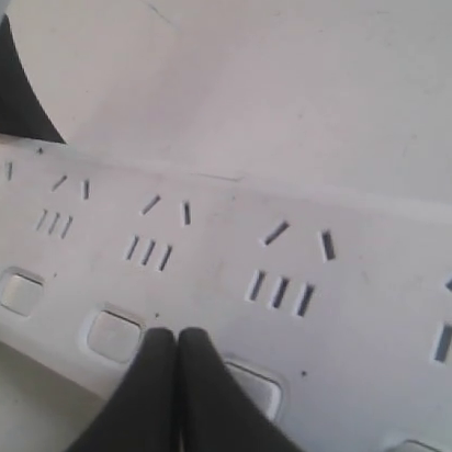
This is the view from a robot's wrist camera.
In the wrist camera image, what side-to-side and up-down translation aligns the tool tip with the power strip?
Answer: Right by 1.6in; up by 0.8in.
